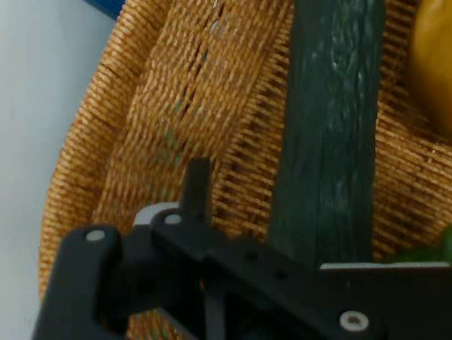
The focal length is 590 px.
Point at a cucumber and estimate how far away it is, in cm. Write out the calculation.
Location: (334, 86)
Edge pixels: (289, 66), (379, 71)
Span in pixels = sqrt((379 - 289)**2 + (71 - 66)**2) = 90 px
Physical span ~ 3.3 cm
Distance = focal length * physical span / span in pixels = 590 * 3.3 / 90 = 21.6 cm
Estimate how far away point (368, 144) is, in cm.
21.1
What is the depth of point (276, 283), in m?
0.106
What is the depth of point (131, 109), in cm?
26.6
